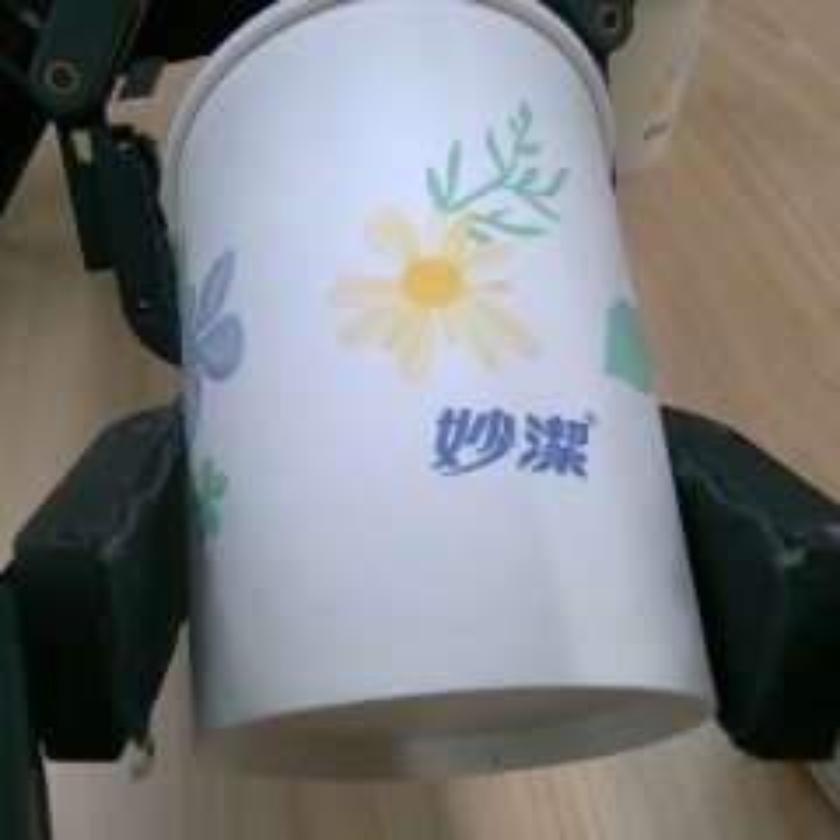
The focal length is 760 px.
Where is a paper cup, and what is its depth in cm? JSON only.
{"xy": [446, 624], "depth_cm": 6.4}
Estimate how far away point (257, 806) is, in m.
0.190
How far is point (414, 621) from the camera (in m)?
0.065
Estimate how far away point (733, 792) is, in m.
0.176
